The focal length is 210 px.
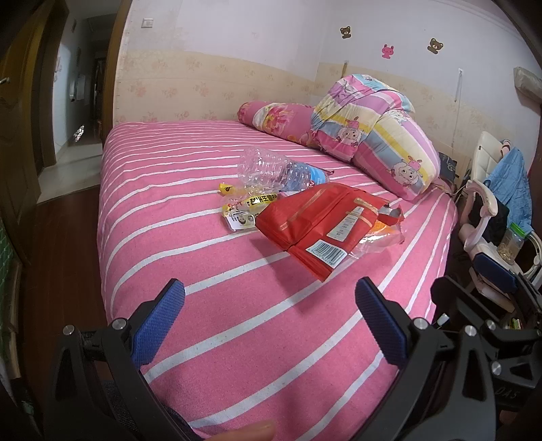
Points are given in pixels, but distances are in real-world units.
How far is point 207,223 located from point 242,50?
1834mm

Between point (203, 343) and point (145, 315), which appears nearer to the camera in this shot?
point (145, 315)

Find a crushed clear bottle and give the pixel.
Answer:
[274, 171]

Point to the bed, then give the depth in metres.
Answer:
[142,216], 0.297 metres

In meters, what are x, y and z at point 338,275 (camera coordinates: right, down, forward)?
(0.097, 0.075, 0.276)

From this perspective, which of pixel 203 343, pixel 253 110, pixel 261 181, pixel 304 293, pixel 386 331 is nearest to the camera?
pixel 386 331

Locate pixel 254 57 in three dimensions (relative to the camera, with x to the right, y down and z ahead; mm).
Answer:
(-137, -1502, 1470)

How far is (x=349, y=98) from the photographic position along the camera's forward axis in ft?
2.331

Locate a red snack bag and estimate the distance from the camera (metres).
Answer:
(318, 223), 0.246 metres

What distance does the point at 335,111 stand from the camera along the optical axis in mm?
754

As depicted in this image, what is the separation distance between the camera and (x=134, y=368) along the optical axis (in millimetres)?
43

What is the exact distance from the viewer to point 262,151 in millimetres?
301

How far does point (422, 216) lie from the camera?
0.558 m

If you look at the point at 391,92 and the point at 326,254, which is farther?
the point at 391,92

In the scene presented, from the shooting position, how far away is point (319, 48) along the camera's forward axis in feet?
5.859

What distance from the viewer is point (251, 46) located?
4.537 ft

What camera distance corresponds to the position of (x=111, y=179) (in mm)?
421

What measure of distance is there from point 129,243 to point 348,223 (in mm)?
298

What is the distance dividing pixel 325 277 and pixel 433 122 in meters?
1.982

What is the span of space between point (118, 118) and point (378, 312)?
171.5 cm
